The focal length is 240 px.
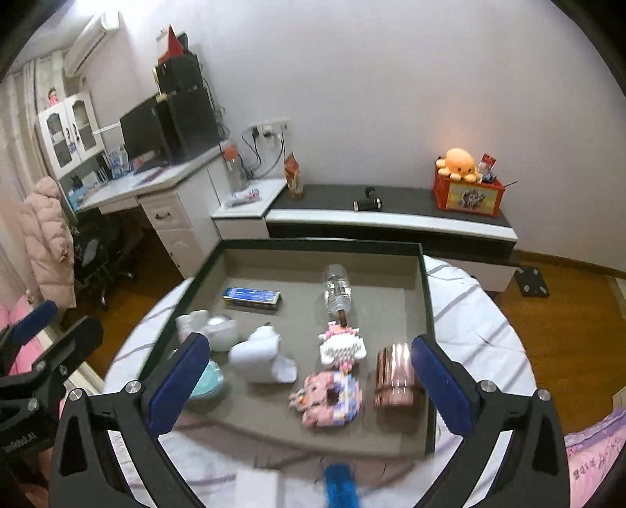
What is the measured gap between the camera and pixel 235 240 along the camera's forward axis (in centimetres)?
33.3

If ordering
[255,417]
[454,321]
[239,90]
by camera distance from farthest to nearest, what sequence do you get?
[239,90]
[454,321]
[255,417]

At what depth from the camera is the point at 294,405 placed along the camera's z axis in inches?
7.66

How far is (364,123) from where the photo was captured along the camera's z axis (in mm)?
985

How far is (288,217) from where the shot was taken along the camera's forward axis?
1053mm

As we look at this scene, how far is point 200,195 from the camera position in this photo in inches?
41.46

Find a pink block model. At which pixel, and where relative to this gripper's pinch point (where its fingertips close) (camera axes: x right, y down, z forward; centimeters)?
(327, 399), offset (1.6, 7.8, 5.9)

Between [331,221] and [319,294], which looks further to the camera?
[331,221]

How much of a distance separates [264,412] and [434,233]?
91.3cm

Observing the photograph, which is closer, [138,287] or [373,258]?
[373,258]

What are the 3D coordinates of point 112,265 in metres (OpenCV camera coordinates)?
(-1.606, -0.022, 1.505)

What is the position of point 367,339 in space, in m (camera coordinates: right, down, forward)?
(0.065, 0.078, 0.251)

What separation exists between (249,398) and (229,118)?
1.38m

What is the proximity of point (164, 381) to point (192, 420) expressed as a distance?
0.649 ft

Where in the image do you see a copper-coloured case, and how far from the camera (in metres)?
(395, 377), 0.176 metres

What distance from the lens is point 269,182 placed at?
4.226 ft

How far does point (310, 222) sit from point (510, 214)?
1169 millimetres

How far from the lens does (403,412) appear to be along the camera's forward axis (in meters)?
0.18

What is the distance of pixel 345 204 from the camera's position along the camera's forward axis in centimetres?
106.5

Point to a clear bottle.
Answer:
(337,291)
